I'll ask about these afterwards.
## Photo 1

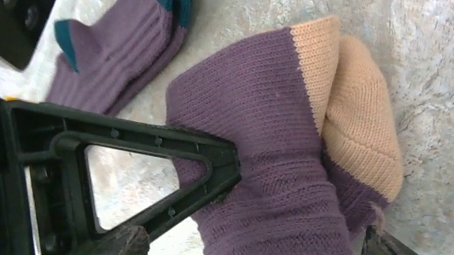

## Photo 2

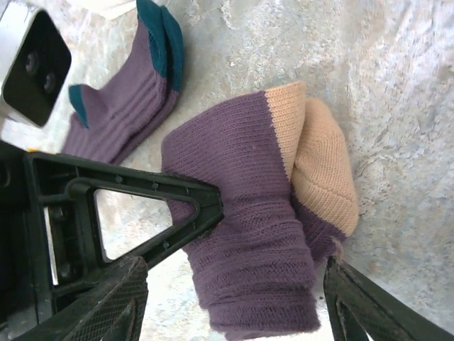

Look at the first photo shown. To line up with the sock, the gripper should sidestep right.
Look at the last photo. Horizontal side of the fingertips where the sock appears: right
